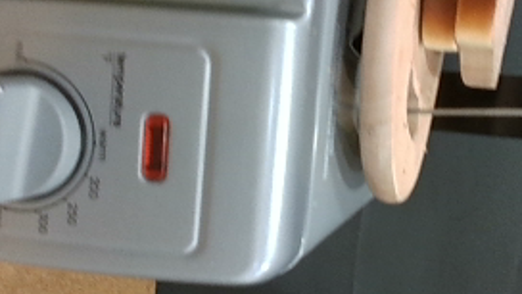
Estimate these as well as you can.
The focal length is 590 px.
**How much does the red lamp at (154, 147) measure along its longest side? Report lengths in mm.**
19

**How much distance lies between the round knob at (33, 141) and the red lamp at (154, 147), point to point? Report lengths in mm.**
31

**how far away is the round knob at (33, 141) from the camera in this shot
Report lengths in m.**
0.157

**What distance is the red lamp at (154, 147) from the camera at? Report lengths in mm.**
163

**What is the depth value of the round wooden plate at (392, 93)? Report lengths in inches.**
6.9

